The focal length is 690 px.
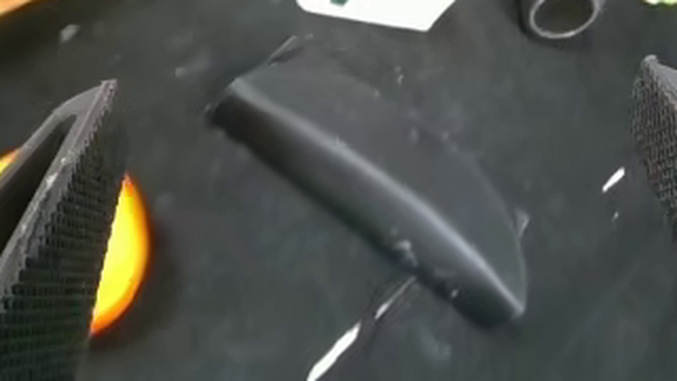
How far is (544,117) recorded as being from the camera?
0.42 meters

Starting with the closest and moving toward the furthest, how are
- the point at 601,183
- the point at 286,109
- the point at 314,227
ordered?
1. the point at 286,109
2. the point at 314,227
3. the point at 601,183

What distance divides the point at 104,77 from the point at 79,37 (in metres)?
0.02

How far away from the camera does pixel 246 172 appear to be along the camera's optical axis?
1.106 feet

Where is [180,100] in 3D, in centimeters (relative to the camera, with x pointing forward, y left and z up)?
(33.5, 7.8, 4.5)

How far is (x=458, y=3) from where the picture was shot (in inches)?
16.52

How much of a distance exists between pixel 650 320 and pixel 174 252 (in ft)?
0.88

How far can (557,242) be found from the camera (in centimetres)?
39.1

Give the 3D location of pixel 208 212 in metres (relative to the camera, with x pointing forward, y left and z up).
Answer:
(0.324, 0.061, -0.010)

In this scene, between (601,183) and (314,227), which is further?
(601,183)

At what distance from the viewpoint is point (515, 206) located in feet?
1.27

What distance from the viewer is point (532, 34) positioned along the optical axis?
435mm

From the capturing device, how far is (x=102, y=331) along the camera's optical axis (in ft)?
0.96

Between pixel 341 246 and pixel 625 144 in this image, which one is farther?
pixel 625 144

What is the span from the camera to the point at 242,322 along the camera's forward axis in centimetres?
31.5

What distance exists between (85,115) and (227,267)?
21.8 centimetres

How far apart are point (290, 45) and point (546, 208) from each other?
172 millimetres

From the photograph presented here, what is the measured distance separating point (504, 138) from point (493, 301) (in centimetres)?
11.1

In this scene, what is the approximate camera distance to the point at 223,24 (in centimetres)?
35.6

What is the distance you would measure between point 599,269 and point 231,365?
0.22 m

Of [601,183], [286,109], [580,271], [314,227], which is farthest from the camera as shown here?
[601,183]

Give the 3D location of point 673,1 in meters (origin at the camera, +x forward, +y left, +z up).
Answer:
(0.485, -0.242, 0.137)
